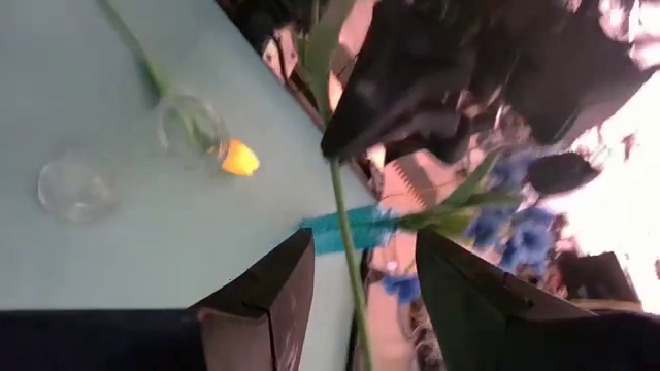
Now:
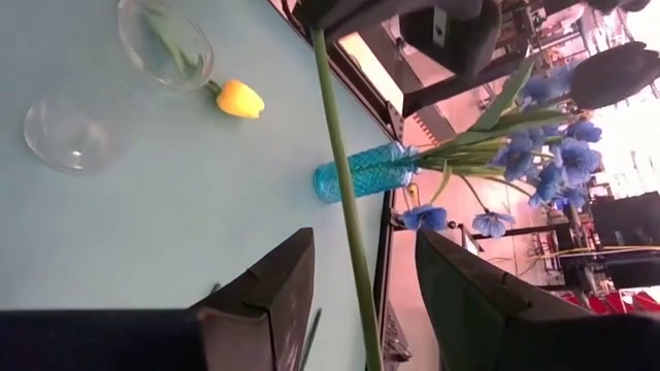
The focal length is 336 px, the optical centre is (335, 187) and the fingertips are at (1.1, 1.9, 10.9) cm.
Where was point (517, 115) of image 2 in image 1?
[484, 194]
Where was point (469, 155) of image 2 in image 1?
[443, 224]
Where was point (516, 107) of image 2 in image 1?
[484, 186]
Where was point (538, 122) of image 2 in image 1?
[501, 204]
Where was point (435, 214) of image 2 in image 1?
[410, 284]
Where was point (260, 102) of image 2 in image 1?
[255, 162]
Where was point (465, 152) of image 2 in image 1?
[440, 220]
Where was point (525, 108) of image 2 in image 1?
[491, 188]
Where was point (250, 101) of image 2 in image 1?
[246, 161]
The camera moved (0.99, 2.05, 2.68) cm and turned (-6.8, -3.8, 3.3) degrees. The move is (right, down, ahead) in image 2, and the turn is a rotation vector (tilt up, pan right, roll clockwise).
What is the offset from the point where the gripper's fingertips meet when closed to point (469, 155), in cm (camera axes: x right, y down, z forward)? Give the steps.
In image 1: (443, 224)
Lens distortion: small
Without the rotation = (443, 224) rotated by (6.8, 3.8, -3.3) degrees = (468, 177)
Disparity in y = 177 − 155 = 22 px
Pixels from centre = 177 − 187 = -10 px
Depth = (focal length × move down − pixels from centre × move ahead) ÷ disparity = (336 × 2.05 − (-10) × 2.68) ÷ 22 = (688.8 − (-26.8)) ÷ 22 = 715.6 ÷ 22 = 32.5 cm
Right of the camera = (x − centre x) × depth ÷ focal length = (469 − 335) × 32.5 ÷ 336 = 13.0 cm
Down from the camera = (y − centre y) × depth ÷ focal length = (155 − 187) × 32.5 ÷ 336 = -3.1 cm
Offset = (right, down, depth) − fingertips = (13.0, -3.1, 32.5) − (1.1, 1.9, 10.9) = (11.9, -5.0, 21.6) cm
Between the fingers? no
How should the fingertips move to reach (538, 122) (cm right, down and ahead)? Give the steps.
In image 1: (501, 204)
Lens distortion: small
Without the rotation = (501, 204) rotated by (6.8, 3.8, -3.3) degrees = (530, 153)
Disparity in y = 153 − 122 = 31 px
Pixels from centre = 153 − 187 = -34 px
Depth = (focal length × move down − pixels from centre × move ahead) ÷ disparity = (336 × 2.05 − (-34) × 2.68) ÷ 31 = (688.8 − (-91.12)) ÷ 31 = 779.92 ÷ 31 = 25.2 cm
Right of the camera ≈ 15.4 cm
Down from the camera ≈ -5.0 cm
Offset = (right, down, depth) − fingertips = (15.4, -5.0, 25.2) − (1.1, 1.9, 10.9) = (14.3, -6.9, 14.3) cm
Between the fingers? no
